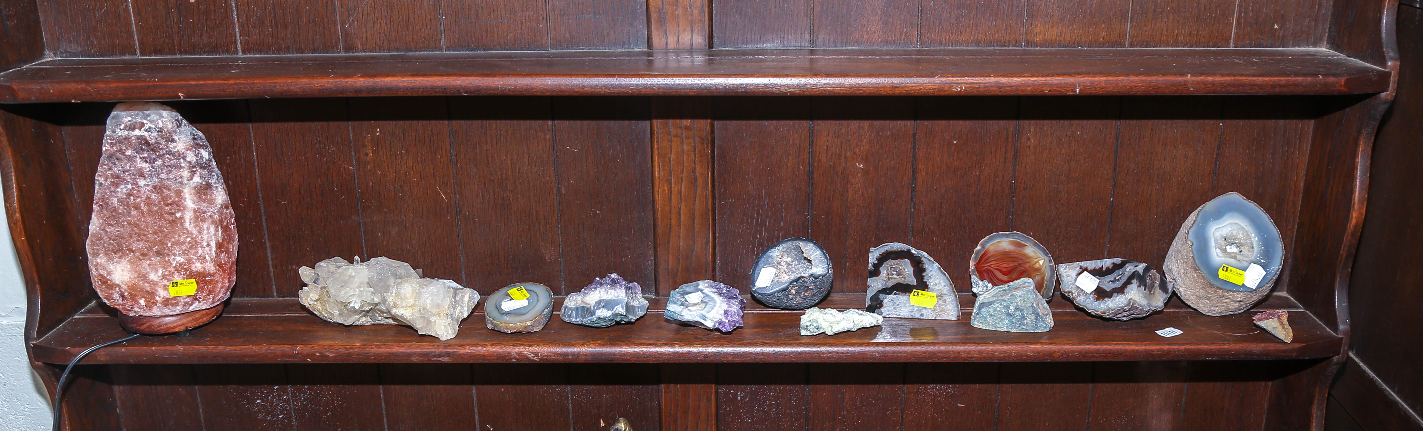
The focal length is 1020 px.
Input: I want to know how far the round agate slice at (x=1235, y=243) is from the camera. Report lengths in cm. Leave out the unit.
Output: 110.4
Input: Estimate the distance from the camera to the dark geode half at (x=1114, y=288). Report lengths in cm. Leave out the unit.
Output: 114.6
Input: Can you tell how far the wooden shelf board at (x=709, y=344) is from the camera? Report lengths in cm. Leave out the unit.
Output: 108.6
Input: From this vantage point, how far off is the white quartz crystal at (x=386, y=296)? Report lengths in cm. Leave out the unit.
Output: 111.7
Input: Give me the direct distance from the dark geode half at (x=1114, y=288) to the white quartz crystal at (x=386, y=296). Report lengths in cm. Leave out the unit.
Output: 81.2
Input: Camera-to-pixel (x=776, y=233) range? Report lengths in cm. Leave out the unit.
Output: 120.4
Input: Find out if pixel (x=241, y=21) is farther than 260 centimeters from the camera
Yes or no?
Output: No.
